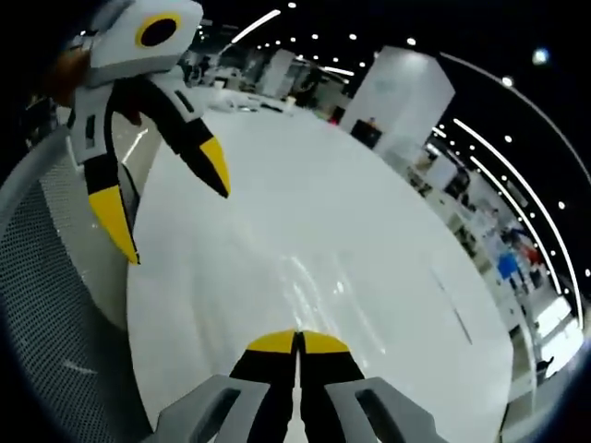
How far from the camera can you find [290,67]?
3662 mm

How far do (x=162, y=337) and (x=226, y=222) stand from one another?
0.554 feet

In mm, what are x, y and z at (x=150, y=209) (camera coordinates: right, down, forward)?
(-198, -33, 210)

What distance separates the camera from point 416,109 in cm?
182.7

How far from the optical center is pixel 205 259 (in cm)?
20.4

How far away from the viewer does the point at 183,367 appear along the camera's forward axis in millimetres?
118

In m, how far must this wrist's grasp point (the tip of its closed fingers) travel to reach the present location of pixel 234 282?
0.108

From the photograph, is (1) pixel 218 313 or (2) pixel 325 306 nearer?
(1) pixel 218 313

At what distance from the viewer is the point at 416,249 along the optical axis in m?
0.442

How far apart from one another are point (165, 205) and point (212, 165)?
154 millimetres

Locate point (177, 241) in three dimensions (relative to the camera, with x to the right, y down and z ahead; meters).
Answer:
(-0.142, 0.009, 0.202)

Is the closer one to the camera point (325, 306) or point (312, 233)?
point (325, 306)

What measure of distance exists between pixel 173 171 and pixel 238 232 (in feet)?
0.577

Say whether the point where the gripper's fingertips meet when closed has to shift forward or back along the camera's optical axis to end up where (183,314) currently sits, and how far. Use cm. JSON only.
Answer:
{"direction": "forward", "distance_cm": 2.5}

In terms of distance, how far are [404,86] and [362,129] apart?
92.4cm

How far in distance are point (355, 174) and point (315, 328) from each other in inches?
21.60

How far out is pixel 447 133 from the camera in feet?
10.969

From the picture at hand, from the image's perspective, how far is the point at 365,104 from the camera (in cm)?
224.5

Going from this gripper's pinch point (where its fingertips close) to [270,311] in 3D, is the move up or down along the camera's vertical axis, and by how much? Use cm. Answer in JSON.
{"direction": "down", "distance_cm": 2.7}

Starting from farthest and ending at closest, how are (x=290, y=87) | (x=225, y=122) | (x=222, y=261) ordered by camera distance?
(x=290, y=87) > (x=225, y=122) > (x=222, y=261)

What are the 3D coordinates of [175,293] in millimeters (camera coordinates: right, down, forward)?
(-121, 60, 162)

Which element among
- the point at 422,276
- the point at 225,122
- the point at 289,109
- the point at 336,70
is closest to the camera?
the point at 422,276

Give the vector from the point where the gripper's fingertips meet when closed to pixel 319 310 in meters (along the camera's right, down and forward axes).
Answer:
(0.015, 0.036, 0.091)

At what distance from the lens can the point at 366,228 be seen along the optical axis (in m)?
0.396

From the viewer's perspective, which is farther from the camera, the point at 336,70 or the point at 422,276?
the point at 336,70

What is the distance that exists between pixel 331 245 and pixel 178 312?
0.236m

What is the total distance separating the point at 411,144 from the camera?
2090 millimetres
